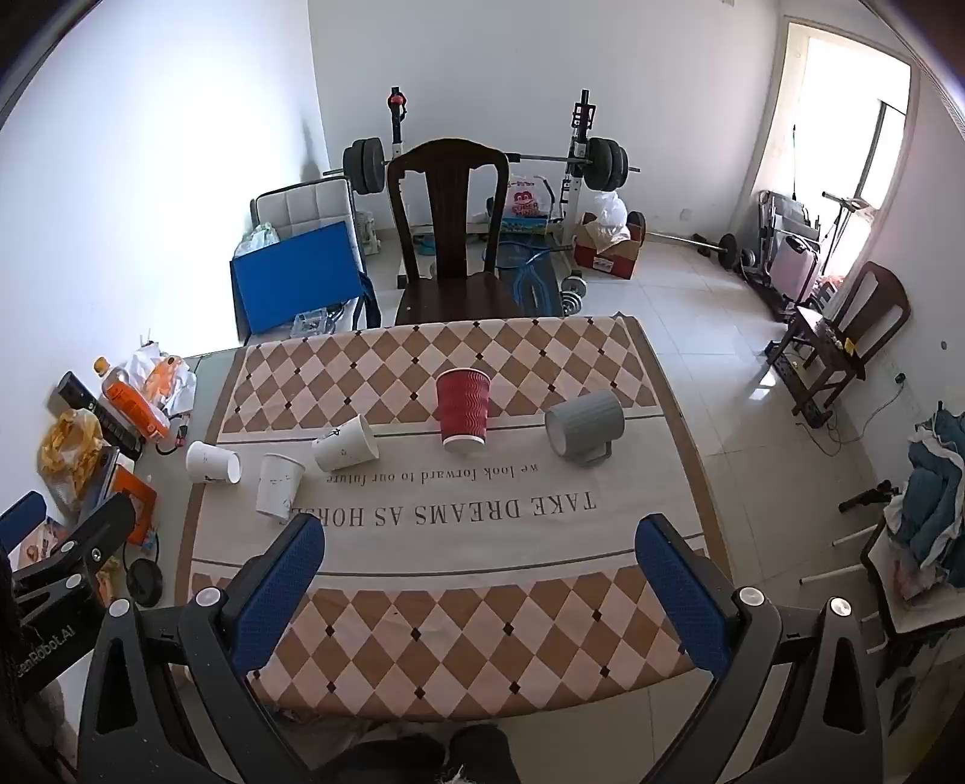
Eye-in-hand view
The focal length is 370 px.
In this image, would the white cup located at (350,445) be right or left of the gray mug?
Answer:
Left.
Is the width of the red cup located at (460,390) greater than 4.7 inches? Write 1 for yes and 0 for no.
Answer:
0
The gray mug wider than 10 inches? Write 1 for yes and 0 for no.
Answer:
0
